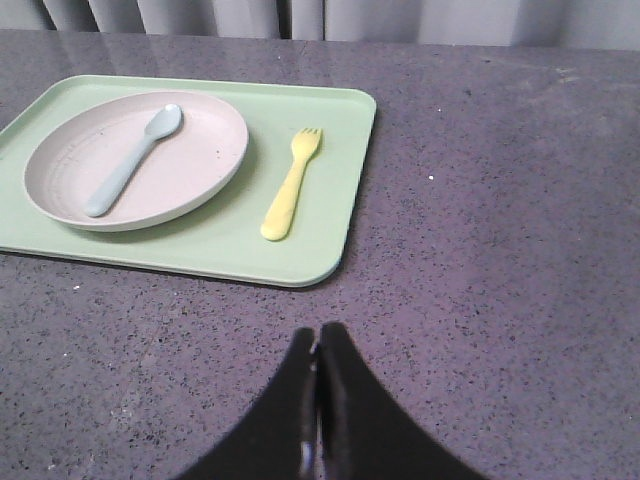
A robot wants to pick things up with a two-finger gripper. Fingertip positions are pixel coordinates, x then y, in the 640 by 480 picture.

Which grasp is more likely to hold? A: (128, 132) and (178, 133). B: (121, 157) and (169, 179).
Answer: B

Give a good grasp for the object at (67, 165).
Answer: [[118, 157], [171, 173]]

